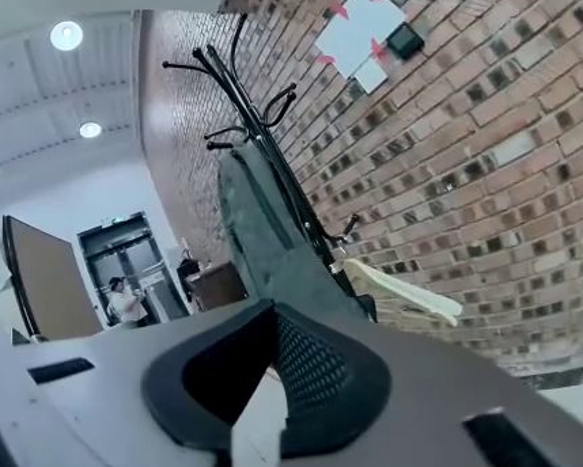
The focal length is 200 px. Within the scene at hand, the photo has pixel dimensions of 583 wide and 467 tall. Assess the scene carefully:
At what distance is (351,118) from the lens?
675mm

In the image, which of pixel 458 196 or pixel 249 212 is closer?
pixel 249 212

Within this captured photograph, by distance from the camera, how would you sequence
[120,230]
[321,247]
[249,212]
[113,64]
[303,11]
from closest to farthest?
[249,212]
[321,247]
[303,11]
[113,64]
[120,230]

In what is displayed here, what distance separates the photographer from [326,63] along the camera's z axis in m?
0.62

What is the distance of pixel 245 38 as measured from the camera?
80.2 centimetres

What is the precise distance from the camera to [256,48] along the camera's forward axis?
79.3 centimetres

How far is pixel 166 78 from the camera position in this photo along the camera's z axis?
1787 millimetres

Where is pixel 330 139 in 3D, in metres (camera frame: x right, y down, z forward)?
(0.166, -0.382, 0.776)

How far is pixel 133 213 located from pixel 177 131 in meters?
3.68

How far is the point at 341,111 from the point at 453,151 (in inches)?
16.32

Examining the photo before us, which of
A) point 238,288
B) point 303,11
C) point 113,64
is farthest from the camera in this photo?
point 113,64

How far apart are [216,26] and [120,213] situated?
5.28 metres

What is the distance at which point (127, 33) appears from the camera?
2.00m

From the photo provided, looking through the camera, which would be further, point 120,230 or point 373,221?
point 120,230

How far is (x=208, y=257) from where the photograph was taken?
294.5 centimetres

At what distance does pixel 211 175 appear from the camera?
177.9 cm

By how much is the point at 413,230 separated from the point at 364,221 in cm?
20.0

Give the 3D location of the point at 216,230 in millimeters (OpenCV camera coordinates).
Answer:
(-838, -25, 2227)

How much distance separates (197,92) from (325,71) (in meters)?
1.32

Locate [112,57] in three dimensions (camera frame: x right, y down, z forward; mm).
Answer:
(-3611, -3392, 2292)

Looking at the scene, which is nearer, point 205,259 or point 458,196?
point 458,196

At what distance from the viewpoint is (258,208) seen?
0.31 m

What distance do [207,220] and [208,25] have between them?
1984 millimetres
